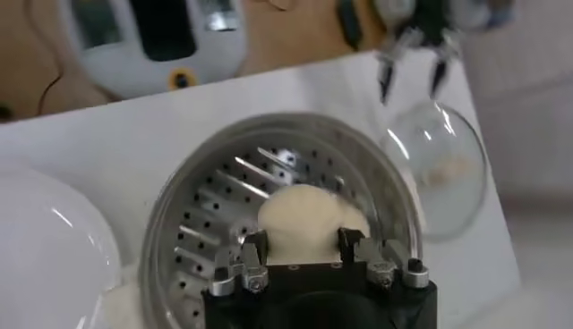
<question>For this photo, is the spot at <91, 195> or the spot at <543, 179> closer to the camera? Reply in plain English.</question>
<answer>It's the spot at <91, 195>.</answer>
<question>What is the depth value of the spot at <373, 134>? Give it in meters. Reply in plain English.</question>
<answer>That's 0.584 meters.</answer>
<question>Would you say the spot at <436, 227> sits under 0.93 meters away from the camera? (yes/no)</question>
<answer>Yes</answer>
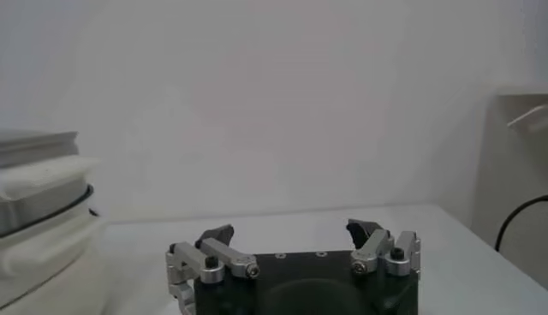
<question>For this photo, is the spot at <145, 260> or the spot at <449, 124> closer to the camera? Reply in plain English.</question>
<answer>It's the spot at <145, 260>.</answer>
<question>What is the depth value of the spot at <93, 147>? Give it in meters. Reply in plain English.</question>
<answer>That's 0.619 meters.</answer>
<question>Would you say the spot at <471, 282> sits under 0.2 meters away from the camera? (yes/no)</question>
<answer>No</answer>
